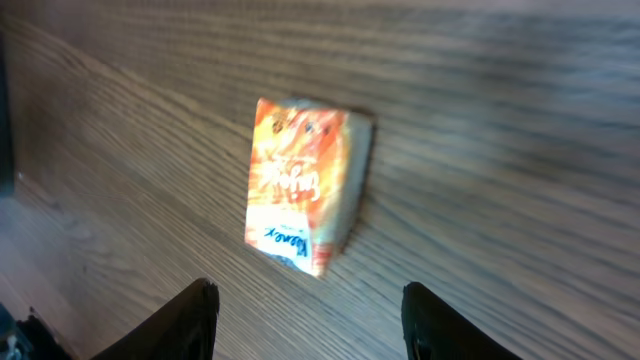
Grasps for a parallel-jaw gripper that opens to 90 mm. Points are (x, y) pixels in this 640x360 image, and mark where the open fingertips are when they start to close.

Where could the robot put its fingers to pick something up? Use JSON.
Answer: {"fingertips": [[250, 137], [400, 194]]}

